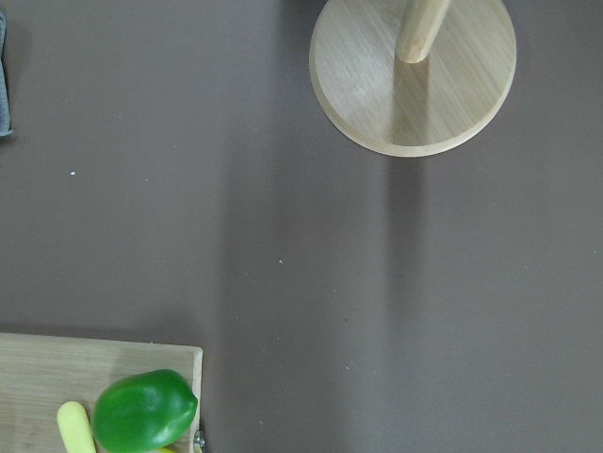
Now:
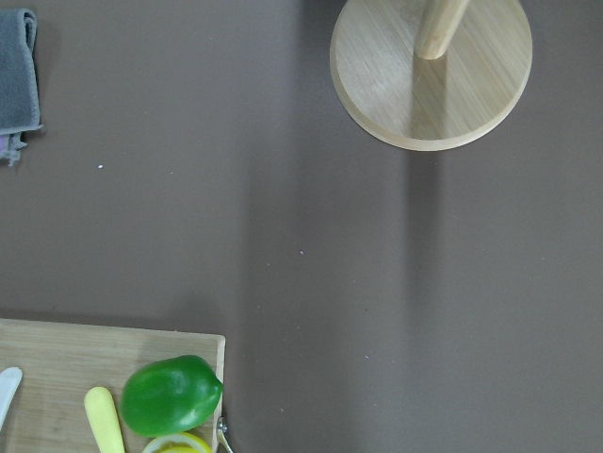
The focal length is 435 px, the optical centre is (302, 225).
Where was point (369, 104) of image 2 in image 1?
[350, 109]
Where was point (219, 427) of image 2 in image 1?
[196, 441]
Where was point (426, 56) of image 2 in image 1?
[407, 60]
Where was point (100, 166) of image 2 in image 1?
[72, 173]
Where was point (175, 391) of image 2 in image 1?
[148, 408]
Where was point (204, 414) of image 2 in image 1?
[179, 431]
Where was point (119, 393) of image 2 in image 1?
[92, 407]
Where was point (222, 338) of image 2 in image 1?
[199, 350]
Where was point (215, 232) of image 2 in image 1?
[192, 241]
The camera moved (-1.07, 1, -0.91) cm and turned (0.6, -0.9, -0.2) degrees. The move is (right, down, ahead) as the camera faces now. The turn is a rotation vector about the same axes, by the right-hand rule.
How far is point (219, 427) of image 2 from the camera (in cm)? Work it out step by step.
Same point in image 1: (196, 441)
Lens distortion: small
With the camera's turn undone = (196, 441) rotated by (-0.6, 0.9, 0.2) degrees = (202, 446)
Parallax in y = 446 - 427 = 19 px
Pixels from centre = 446 - 225 = 221 px
Depth = (focal length * move down - pixels from centre * move ahead) / parallax = (435 * 1 - 221 * (-0.91)) / 19 = (435 - (-201.11)) / 19 = 636.11 / 19 = 33.5 cm
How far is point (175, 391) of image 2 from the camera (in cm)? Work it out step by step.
Same point in image 1: (148, 408)
Lens distortion: small
With the camera's turn undone = (148, 408) rotated by (-0.6, 0.9, 0.2) degrees = (154, 412)
Parallax in x = 154 - 175 = -21 px
Pixels from centre = 154 - 302 = -148 px
Depth = (focal length * move right - pixels from centre * move ahead) / parallax = (435 * (-1.07) - (-148) * (-0.91)) / (-21) = (-465.45 - 134.68) / (-21) = -600.13 / (-21) = 28.6 cm
